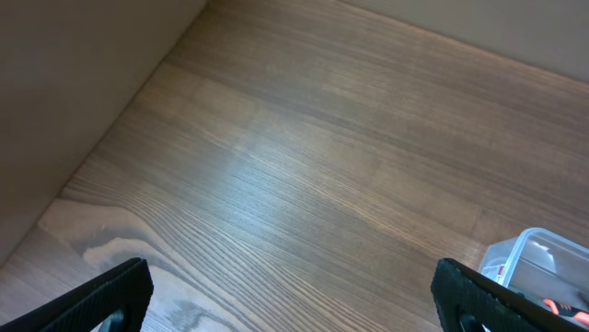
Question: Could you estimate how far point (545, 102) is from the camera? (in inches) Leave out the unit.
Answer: 19.3

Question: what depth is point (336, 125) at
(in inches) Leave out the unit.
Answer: 20.2

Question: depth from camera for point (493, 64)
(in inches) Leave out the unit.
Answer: 20.6

